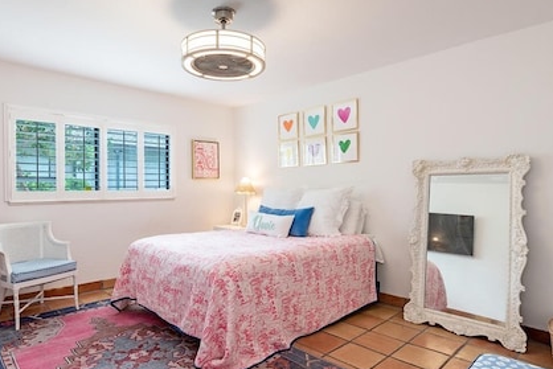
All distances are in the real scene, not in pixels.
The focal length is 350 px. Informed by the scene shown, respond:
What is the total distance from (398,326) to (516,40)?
2.51m

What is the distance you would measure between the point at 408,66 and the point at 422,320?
237 centimetres

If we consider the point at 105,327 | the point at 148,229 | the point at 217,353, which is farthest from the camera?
the point at 148,229

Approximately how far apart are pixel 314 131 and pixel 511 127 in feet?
6.37

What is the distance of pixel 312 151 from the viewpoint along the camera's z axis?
4.30 m

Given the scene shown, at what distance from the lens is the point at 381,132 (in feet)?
12.2

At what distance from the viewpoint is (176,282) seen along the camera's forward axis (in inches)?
99.5

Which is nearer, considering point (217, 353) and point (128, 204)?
point (217, 353)

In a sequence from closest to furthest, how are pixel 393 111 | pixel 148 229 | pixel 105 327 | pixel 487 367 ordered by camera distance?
1. pixel 487 367
2. pixel 105 327
3. pixel 393 111
4. pixel 148 229

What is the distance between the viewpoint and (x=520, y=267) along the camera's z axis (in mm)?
2768

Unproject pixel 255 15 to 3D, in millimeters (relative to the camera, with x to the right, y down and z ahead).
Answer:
(-160, -1213, 2485)

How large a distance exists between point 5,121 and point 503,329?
4.72 metres

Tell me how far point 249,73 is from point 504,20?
195 cm

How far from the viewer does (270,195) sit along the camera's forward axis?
419cm

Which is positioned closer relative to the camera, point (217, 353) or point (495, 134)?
point (217, 353)

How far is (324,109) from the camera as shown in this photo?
4178 mm

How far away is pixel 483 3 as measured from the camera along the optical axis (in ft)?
8.19

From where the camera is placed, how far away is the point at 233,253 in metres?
2.52

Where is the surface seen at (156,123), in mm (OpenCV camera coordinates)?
(-1588, -796, 4418)

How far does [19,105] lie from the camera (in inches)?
129

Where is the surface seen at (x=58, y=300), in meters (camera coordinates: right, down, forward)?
(-2.24, 1.19, 3.35)

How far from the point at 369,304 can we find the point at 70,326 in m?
2.78

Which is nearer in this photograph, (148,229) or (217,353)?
(217,353)
